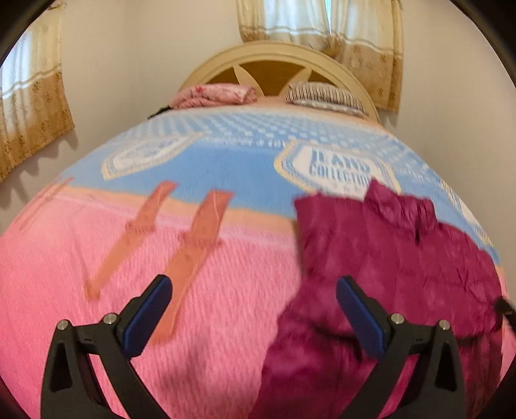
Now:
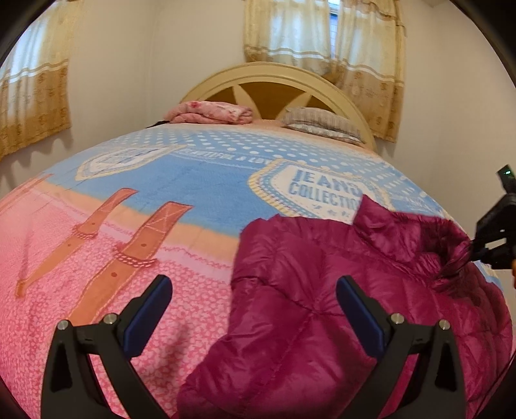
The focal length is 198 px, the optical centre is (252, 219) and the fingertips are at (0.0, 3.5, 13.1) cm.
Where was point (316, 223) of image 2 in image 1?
[340, 201]
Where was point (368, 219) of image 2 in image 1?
[377, 196]
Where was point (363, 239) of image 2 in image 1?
[374, 212]
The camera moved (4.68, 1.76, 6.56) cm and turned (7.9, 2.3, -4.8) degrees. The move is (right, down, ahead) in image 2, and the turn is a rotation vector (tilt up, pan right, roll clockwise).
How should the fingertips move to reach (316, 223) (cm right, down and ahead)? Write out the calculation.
Match in image 1: (340, 201)
Lens distortion: too large to triangulate
Estimated depth: about 22.9 cm
Right of the camera: about 7.7 cm
Down from the camera: about 0.5 cm
From the fingertips = (right, down, depth) - fingertips = (7.7, 0.5, 22.9) - (0.0, 3.5, 13.1) = (7.7, -3.0, 9.8) cm
Would closing now pinch that exact spot? no
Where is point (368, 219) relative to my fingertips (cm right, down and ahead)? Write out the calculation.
Match in image 1: (377, 196)
Lens distortion: too large to triangulate
Estimated depth: about 24.7 cm
Right of the camera: about 16.5 cm
Down from the camera: about -0.1 cm
From the fingertips = (right, down, depth) - fingertips = (16.5, -0.1, 24.7) - (0.0, 3.5, 13.1) = (16.5, -3.6, 11.6) cm
Would closing now pinch that exact spot? no
